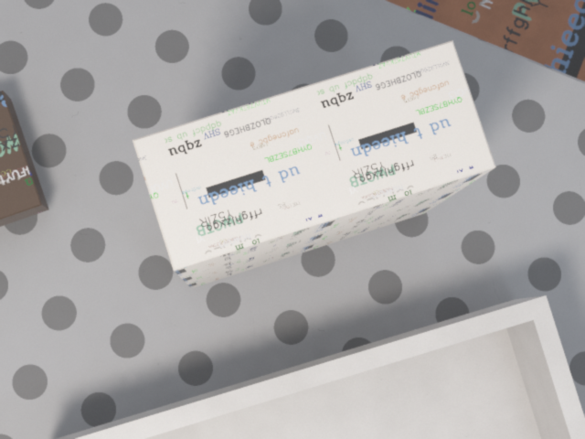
> Find the depth of the box at x=313, y=165.
Measured from the camera, the box at x=313, y=165 is 52.7 centimeters away.
> how far away is pixel x=5, y=224 from the camera in this shot
From the viewpoint of this photo, pixel x=5, y=224 is 72.1 centimeters away.
> Who's farther from the camera here, pixel x=171, y=88 or pixel x=356, y=219?
Between pixel x=171, y=88 and pixel x=356, y=219, the more distant from the lens is pixel x=171, y=88.
